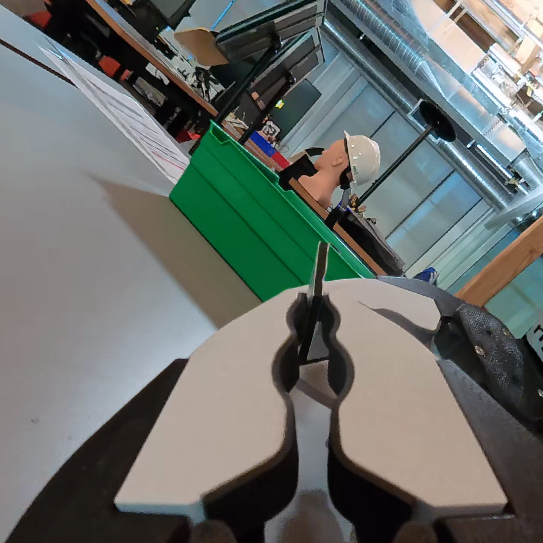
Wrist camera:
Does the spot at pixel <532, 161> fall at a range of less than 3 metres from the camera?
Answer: No
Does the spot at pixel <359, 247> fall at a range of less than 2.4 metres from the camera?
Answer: Yes
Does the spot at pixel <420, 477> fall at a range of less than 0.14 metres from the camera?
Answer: Yes
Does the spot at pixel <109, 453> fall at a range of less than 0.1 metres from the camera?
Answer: Yes
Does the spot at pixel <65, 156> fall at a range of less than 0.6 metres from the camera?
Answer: Yes
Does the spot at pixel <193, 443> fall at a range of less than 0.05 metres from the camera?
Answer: No
